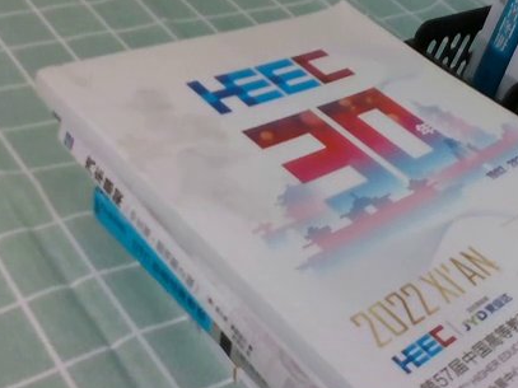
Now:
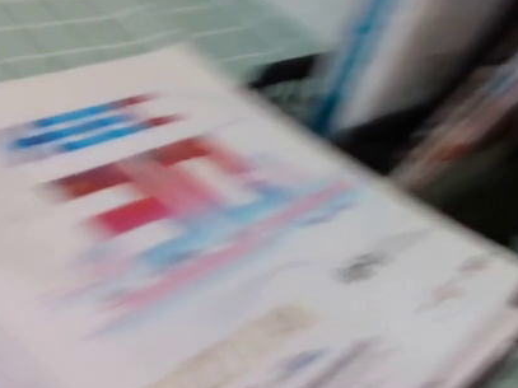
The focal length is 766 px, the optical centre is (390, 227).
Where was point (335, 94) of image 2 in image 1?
[492, 49]
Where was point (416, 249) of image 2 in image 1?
out of view
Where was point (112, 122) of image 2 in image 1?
[290, 78]
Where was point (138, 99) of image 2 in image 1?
[309, 56]
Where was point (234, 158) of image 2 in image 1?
[405, 112]
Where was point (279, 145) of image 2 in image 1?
[446, 100]
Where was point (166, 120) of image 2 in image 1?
[338, 76]
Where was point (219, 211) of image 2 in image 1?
[396, 162]
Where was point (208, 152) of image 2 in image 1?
[380, 106]
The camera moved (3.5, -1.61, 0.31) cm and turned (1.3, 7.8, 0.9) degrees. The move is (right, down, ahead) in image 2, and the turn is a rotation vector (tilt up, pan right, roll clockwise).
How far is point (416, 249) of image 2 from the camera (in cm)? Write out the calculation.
Same point in image 1: out of view, so can't triangulate
Depth by eye: about 39.6 cm
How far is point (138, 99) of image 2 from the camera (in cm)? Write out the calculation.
Same point in image 1: (309, 56)
Lens distortion: small
Without the rotation = (309, 56) rotated by (-1.3, -7.8, -0.9) degrees = (199, 72)
Parallax in x = 199 - 138 = 61 px
Pixels from centre = 199 - 390 = -191 px
Depth = (focal length * move right - pixels from centre * move ahead) / parallax = (766 * 3.5 - (-191) * 0.31) / 61 = (2681 - (-59.21)) / 61 = 2740.21 / 61 = 44.9 cm
